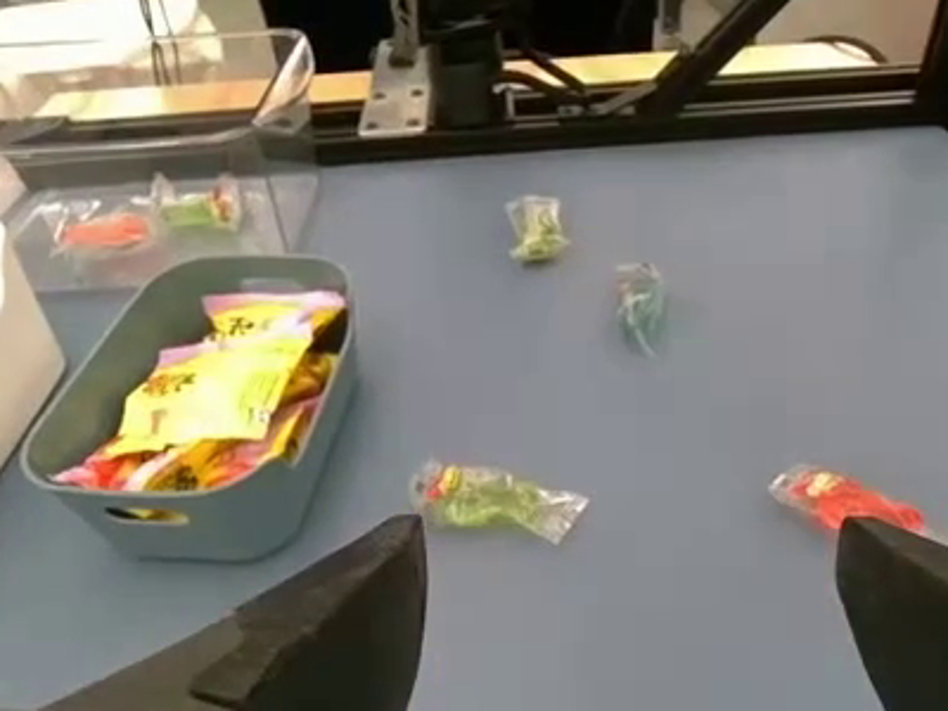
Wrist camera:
Prompt: What's the depth to the teal container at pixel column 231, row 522? Reply in plain English.
Response: That's 30.4 cm.

Prompt: Determine the left-right offset of the teal container from the fingertips. Reply in plain English.
Response: From here, 14.4 cm to the left.

